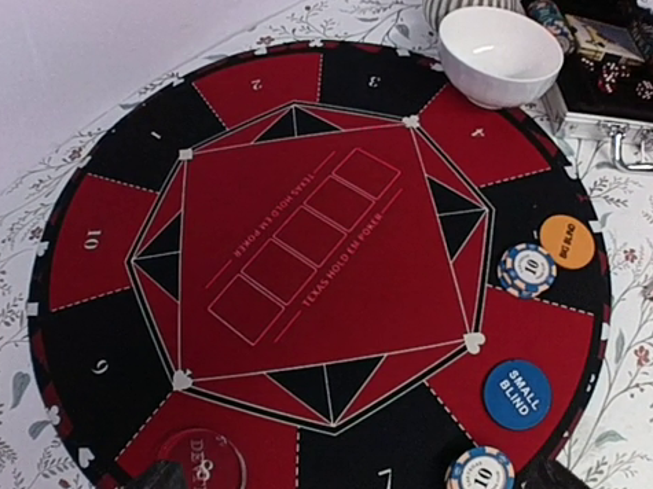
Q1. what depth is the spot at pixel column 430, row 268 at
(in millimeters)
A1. 337 mm.

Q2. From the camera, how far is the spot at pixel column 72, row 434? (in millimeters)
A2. 286 mm.

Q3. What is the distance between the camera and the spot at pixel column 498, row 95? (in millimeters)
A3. 365 mm.

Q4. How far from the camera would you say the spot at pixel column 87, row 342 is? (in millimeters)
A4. 321 mm.

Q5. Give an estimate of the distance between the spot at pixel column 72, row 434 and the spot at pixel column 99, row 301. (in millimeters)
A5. 105 mm.

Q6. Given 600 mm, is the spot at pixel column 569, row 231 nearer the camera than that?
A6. Yep.

